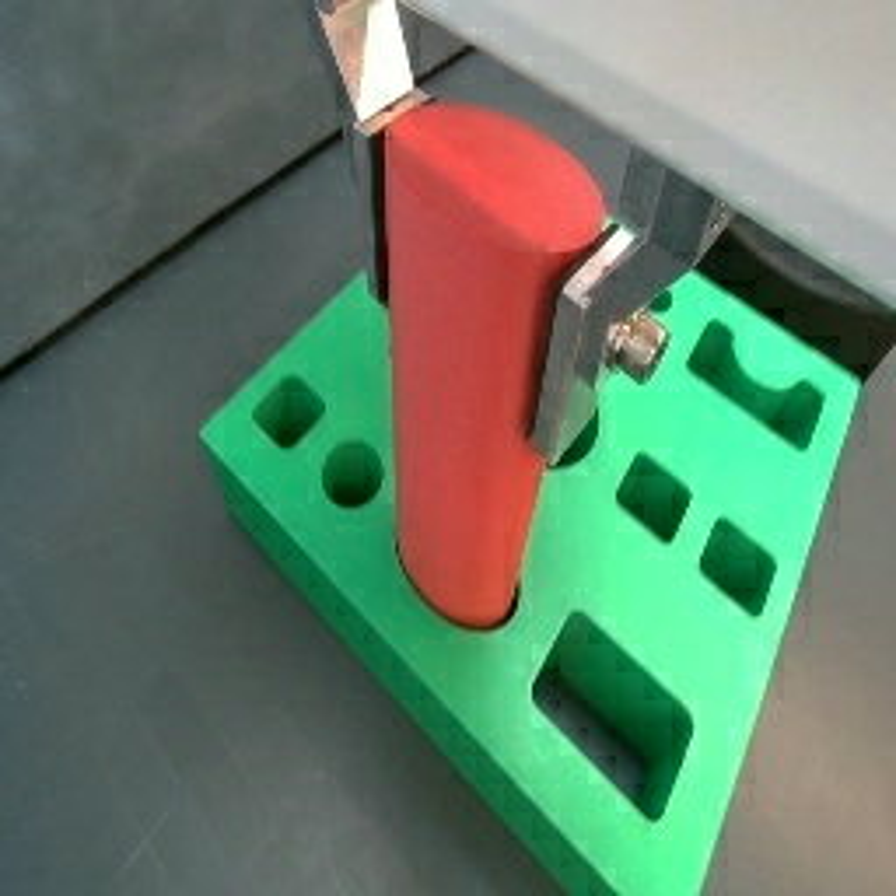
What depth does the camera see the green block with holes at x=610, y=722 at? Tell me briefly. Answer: Maybe 0.236 meters.
